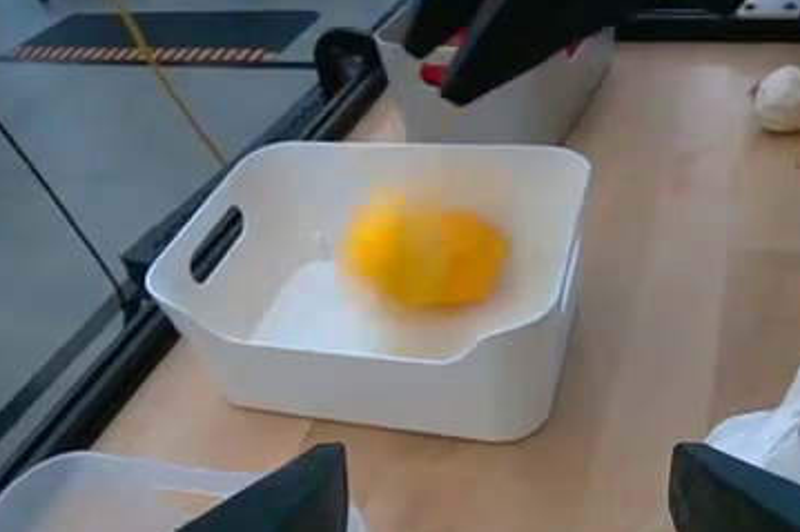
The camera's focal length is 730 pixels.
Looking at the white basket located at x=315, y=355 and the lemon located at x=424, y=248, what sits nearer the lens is the white basket.
